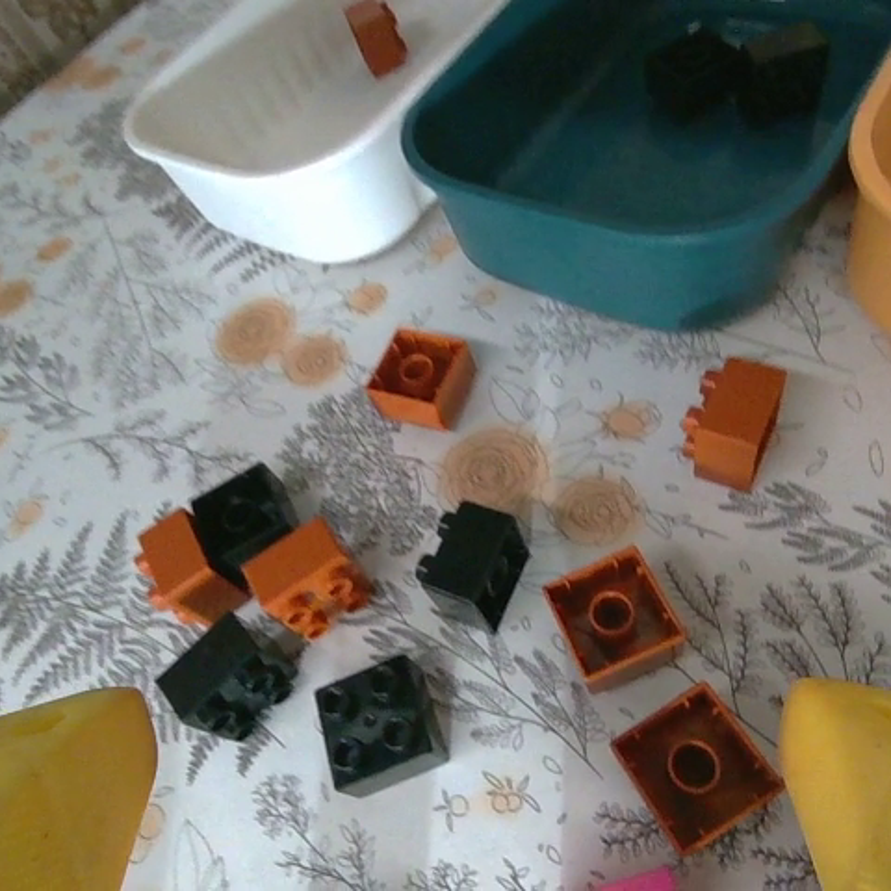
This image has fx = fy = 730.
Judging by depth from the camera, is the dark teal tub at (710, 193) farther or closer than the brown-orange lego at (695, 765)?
farther
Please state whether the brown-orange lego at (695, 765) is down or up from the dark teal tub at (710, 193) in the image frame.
down
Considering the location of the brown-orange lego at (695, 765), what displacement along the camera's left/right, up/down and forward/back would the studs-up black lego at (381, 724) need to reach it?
right: 85 mm; down: 2 mm; back: 25 mm
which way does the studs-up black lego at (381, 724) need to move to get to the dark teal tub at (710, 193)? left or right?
right
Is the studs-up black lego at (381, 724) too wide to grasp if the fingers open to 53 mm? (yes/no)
no
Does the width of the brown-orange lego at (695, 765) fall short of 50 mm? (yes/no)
yes
